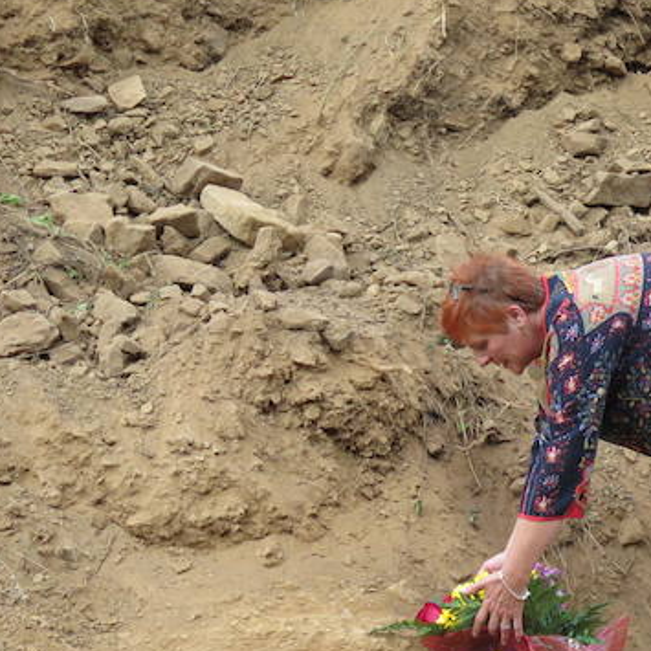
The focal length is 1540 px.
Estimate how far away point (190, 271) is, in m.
5.066
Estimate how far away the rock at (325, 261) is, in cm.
526.6
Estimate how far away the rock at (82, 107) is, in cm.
575.8
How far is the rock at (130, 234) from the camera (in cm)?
517.2
